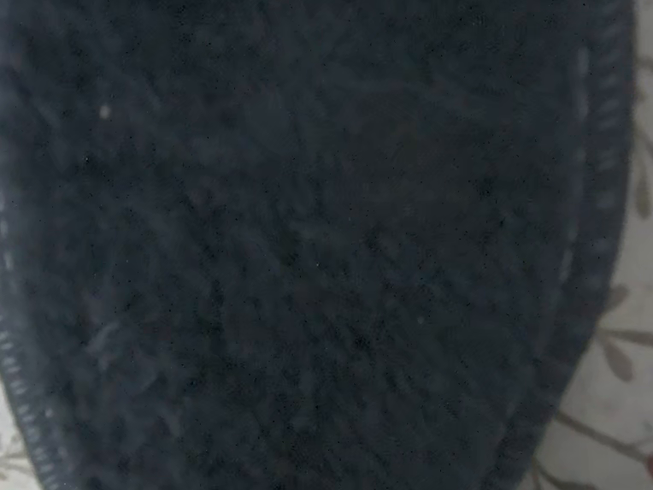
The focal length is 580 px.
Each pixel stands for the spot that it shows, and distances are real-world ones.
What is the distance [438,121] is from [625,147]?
0.023 metres

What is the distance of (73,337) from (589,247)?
0.238 ft

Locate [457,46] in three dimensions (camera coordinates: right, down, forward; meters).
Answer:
(0.016, -0.022, 0.070)

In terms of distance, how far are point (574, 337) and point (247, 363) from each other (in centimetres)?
4.6

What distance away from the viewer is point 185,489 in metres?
0.087

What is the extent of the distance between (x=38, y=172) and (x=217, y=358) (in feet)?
0.110

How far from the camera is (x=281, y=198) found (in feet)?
0.252

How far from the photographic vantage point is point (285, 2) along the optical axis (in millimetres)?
73

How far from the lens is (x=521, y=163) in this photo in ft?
0.233

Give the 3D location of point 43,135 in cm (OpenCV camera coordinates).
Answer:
(-3.7, -1.3, 8.1)

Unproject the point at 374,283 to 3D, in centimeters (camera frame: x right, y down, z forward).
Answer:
(0.7, 0.5, 7.7)

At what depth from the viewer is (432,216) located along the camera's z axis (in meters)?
0.074

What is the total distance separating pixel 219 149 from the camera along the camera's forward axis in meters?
0.077

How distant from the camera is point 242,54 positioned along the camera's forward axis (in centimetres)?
7.5

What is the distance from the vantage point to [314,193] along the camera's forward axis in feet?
0.249

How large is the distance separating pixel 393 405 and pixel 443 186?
2.9 cm

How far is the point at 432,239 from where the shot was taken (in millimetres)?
74

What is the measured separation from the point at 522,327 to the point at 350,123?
33 mm
